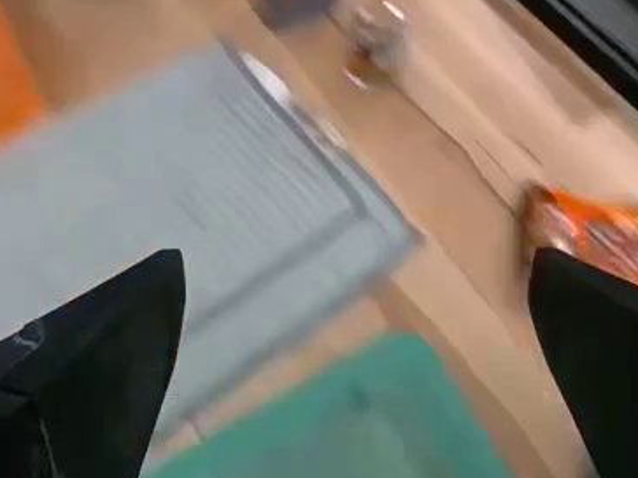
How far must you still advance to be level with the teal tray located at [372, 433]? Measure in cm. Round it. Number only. 14
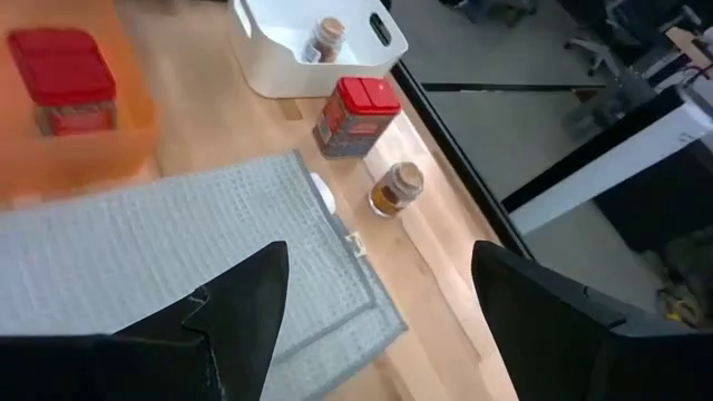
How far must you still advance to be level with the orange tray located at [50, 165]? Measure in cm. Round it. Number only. 15
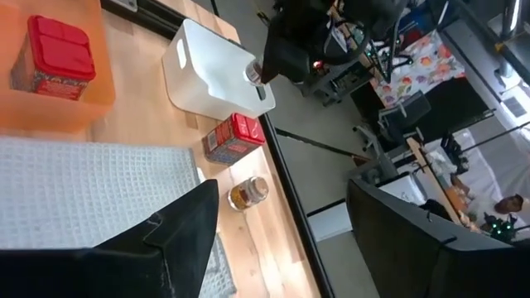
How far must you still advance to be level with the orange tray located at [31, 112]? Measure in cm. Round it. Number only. 15
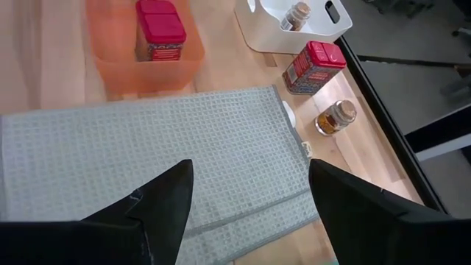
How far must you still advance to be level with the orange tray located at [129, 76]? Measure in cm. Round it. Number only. 19
